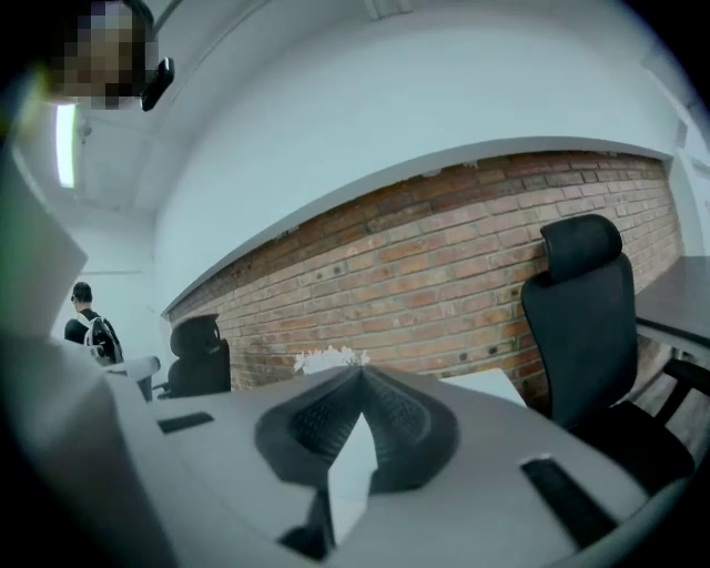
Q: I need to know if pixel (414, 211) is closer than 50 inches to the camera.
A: yes
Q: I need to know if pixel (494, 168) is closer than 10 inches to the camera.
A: no
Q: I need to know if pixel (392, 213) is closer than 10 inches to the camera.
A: no
